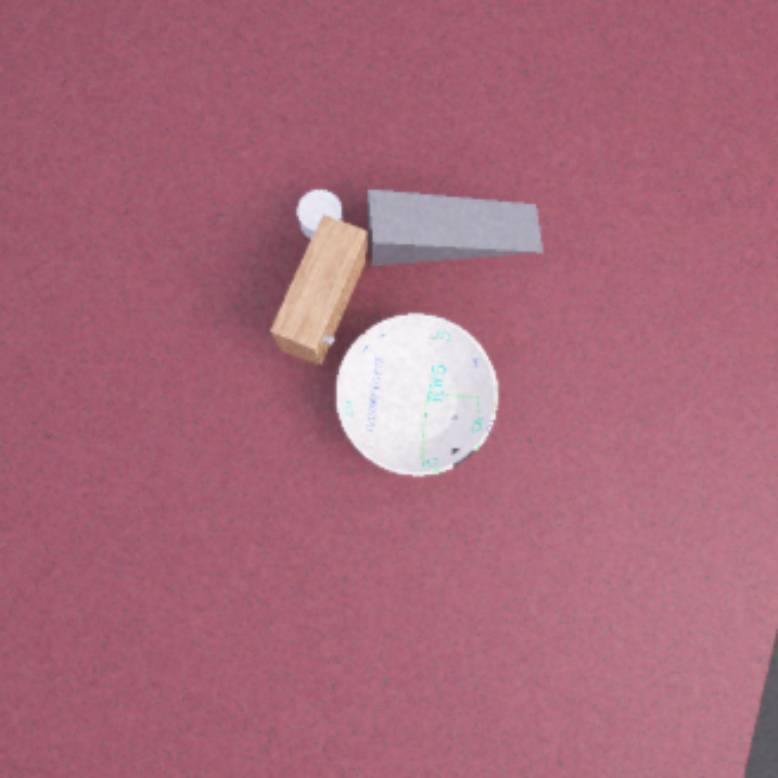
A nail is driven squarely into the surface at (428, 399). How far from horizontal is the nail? 90 degrees
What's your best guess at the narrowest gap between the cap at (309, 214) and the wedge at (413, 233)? 22 millimetres
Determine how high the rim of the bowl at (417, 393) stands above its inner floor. 32 millimetres
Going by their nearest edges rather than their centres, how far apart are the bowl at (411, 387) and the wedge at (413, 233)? 55 millimetres
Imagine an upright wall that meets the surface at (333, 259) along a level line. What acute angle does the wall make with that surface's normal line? 0 degrees
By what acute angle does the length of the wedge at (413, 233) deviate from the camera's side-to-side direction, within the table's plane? 5 degrees
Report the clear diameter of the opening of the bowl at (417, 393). 121 millimetres
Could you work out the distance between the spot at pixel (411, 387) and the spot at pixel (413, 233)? 125 millimetres
